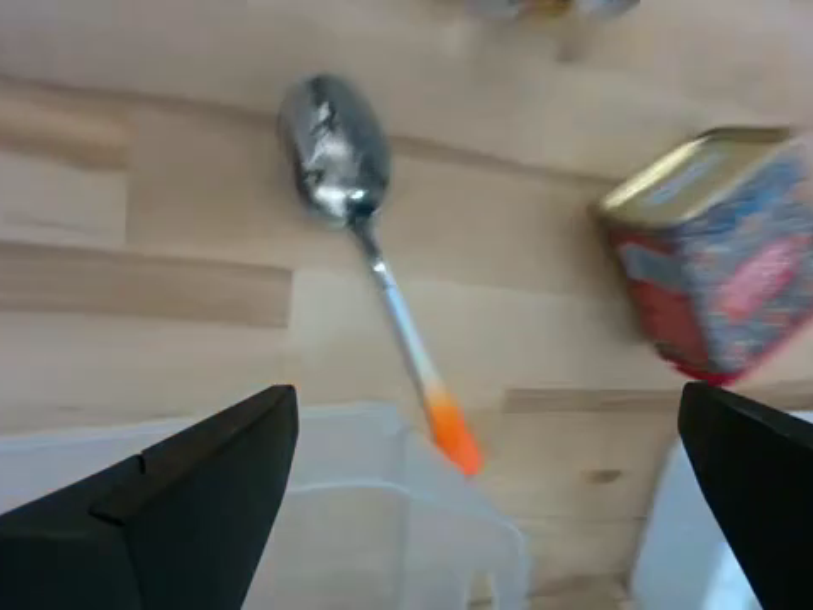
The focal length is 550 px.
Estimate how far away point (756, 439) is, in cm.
8.5
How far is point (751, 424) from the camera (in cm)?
8.6
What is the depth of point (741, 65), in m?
0.23
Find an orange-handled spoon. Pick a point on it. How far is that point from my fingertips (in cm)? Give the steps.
Where the fingertips would meet: at (492, 406), depth ≈ 11.0 cm
Orange-handled spoon: at (407, 331), depth ≈ 21.4 cm
Forward = object depth − fingertip depth = 21.4 − 11.0 = 10.4 cm
Right of the fingertips ≈ -2.4 cm
Down from the fingertips ≈ -1.1 cm
Total distance = √(forward² + right² + down²) = √(10.4² + (-2.4)² + (-1.1)²) = 10.7 cm
